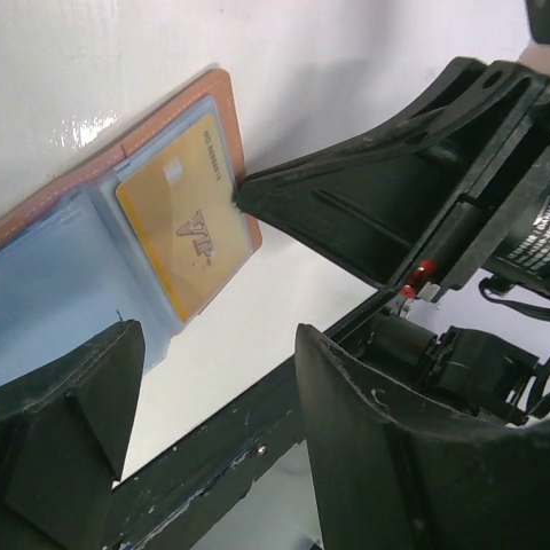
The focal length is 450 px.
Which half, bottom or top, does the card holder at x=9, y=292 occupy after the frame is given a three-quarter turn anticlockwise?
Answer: top
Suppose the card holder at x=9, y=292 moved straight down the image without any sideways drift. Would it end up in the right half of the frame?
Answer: no
